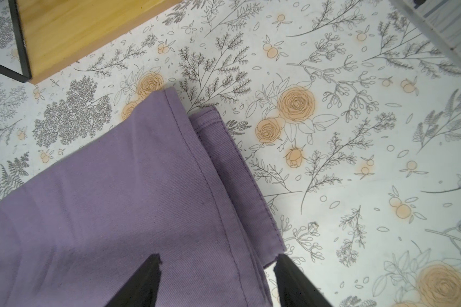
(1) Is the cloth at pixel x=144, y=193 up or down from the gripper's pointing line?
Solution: Move the gripper down.
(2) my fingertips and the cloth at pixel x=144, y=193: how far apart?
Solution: The fingertips are 12.5 centimetres from the cloth.
